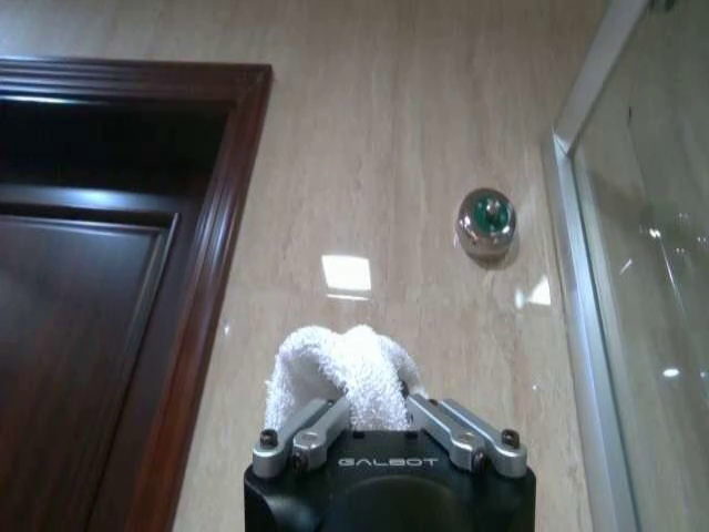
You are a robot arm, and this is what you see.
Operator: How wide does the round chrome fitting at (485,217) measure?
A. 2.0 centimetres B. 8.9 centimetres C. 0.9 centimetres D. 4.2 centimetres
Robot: B.
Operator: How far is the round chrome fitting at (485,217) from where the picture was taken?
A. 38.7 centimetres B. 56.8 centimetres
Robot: B.
